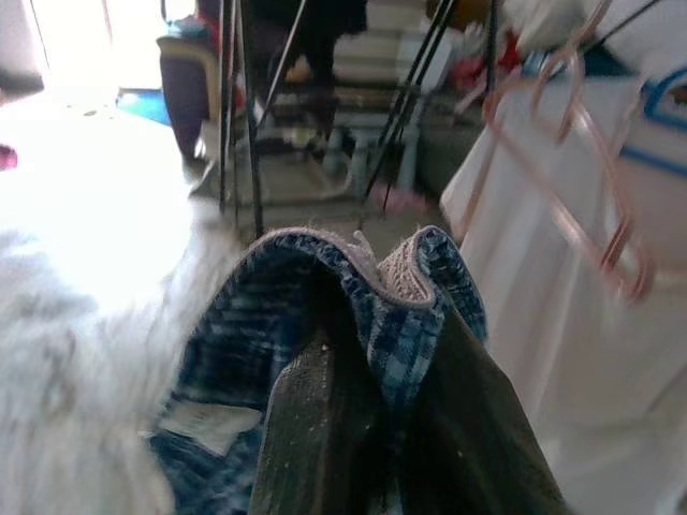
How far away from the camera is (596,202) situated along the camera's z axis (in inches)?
20.02

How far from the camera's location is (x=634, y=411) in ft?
1.881

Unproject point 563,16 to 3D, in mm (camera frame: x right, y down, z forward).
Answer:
(538, -597, 1077)

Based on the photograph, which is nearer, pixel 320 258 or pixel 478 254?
pixel 320 258

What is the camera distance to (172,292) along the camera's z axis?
1.145 metres

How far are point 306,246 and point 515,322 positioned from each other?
0.577 metres

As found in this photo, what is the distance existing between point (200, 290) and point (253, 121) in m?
0.523

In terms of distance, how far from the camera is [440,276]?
9.3 cm

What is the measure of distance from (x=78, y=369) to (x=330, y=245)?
1043 millimetres

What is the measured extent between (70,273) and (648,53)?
4.763ft

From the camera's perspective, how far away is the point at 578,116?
1.607 ft

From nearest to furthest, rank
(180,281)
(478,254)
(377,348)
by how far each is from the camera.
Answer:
1. (377,348)
2. (478,254)
3. (180,281)

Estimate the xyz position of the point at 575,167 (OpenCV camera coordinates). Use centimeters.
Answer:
(26.7, -10.3, 50.5)

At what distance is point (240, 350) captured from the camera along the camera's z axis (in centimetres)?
10.9

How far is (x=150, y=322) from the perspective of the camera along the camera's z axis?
1051 millimetres

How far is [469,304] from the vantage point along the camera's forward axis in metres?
0.101

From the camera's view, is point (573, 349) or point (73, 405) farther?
point (73, 405)

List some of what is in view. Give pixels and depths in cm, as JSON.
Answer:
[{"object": "garment", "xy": [359, 311], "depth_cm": 6.2}]
